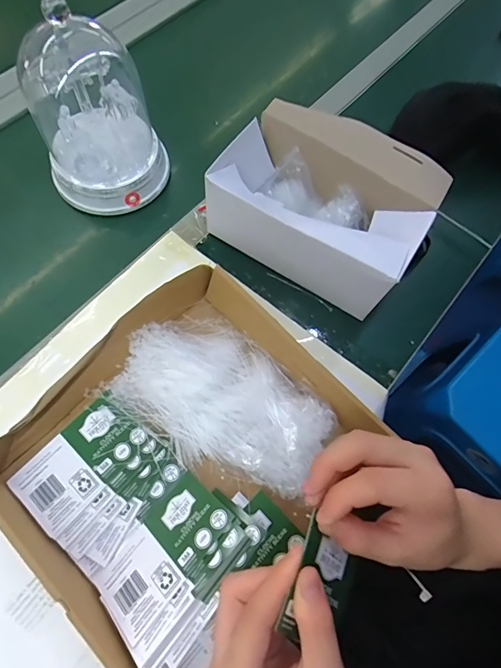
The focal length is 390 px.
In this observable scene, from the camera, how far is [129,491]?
381 mm

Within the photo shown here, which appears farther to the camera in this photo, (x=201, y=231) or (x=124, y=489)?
(x=201, y=231)

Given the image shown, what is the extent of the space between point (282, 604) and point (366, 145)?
459 millimetres

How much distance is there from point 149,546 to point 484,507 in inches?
11.53

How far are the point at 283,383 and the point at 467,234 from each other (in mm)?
350

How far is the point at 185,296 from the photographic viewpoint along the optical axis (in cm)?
44.3

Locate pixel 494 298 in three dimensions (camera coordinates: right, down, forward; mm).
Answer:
(856, -126, 1354)

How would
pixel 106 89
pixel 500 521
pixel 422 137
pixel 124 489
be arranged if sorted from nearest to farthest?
pixel 500 521, pixel 124 489, pixel 106 89, pixel 422 137

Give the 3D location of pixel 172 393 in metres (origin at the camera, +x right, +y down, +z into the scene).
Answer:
(-0.079, 0.060, 0.392)

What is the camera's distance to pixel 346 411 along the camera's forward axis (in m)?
0.400

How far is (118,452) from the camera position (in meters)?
0.383

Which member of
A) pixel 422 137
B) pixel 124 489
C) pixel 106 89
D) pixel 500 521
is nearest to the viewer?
pixel 500 521

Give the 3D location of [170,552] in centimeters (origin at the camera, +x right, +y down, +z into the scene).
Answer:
(-7.3, 19.9, 35.1)

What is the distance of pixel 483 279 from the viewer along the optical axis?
1.361 metres

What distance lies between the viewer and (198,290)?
446 millimetres

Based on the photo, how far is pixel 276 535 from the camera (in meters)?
0.366

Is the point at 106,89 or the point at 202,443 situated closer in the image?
the point at 202,443

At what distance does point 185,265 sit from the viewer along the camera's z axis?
48.6cm

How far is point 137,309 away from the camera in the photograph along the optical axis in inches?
16.50

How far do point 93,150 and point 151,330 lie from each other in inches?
9.82

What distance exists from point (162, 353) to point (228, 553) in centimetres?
20.0

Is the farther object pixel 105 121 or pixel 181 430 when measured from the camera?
pixel 105 121

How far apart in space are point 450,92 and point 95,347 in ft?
1.885
